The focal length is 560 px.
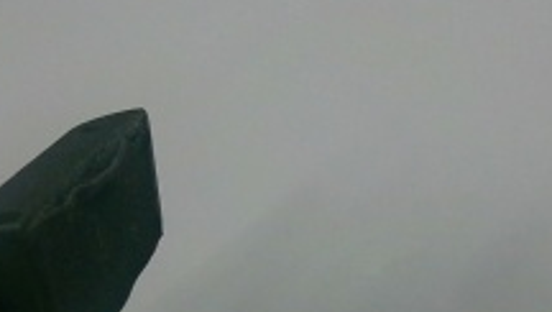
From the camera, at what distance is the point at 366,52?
241 mm

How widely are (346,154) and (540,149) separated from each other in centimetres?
6.8

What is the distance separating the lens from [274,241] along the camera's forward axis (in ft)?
0.596

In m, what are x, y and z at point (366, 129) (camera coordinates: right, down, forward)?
(0.035, -0.010, 0.209)

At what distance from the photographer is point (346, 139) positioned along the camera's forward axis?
0.680 ft

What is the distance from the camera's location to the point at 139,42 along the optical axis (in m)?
0.282

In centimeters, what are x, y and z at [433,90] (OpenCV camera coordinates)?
(6.3, -2.6, 21.6)

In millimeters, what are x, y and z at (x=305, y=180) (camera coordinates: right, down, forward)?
(11, 9, 197)

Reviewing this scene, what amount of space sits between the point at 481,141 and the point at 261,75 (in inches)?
3.90

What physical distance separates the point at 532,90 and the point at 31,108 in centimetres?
21.3

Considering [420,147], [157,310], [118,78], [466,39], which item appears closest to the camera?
[157,310]

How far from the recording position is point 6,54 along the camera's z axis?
29.6cm

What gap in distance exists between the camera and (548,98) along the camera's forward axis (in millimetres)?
200

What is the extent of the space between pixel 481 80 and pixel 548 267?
0.287ft

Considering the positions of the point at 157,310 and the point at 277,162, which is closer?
the point at 157,310

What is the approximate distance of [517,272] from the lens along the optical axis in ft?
0.506

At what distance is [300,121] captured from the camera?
0.718 ft

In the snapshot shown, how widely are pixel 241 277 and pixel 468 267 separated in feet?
0.229

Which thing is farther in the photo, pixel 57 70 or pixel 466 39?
pixel 57 70

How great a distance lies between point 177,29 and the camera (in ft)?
0.927

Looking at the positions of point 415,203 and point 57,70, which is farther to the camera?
point 57,70

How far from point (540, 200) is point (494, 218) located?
0.055 ft

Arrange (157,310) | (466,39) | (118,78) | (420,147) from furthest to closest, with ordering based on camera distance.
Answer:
(118,78)
(466,39)
(420,147)
(157,310)
